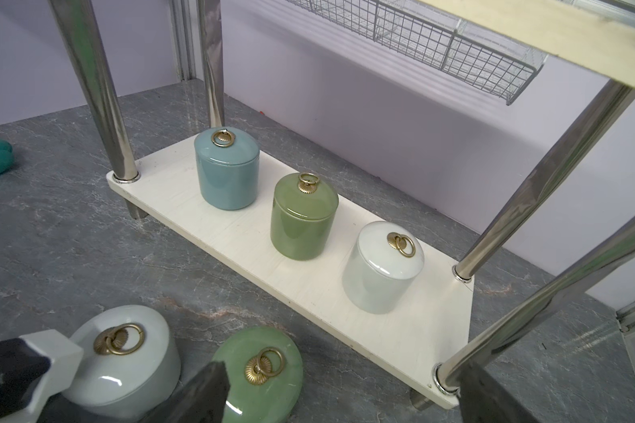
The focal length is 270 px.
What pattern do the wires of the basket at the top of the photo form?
A grid
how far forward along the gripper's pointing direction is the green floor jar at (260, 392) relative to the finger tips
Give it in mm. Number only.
76
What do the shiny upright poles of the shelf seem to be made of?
Polished metal
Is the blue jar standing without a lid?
No, it has a lid
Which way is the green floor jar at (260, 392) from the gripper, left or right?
left
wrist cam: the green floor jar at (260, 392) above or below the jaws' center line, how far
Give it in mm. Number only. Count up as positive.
-121
